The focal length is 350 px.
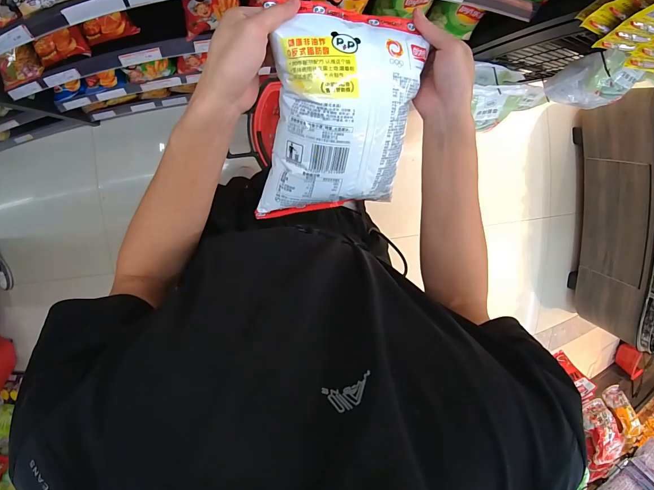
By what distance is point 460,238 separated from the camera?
1.235 feet

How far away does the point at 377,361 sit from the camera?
0.705ft

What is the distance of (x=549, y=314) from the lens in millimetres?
1907

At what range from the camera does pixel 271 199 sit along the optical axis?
0.356 meters

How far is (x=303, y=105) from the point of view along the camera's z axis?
289mm

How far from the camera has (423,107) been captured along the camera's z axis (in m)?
0.333

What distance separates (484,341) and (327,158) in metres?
0.211

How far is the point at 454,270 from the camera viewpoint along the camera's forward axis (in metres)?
0.385

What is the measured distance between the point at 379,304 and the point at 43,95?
108.4 centimetres

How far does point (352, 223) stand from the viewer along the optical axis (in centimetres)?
50.9

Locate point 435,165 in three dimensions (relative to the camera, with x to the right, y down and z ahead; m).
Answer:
(0.118, -0.084, 0.356)

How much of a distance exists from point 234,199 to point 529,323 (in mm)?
2111

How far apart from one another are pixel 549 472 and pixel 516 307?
6.828 ft

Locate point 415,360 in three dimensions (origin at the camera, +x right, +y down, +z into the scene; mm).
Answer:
(61, 77, 219)

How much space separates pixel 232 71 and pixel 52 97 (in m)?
0.922

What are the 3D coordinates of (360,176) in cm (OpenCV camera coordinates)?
(3.3, -6.7, 33.6)

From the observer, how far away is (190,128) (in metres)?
0.269
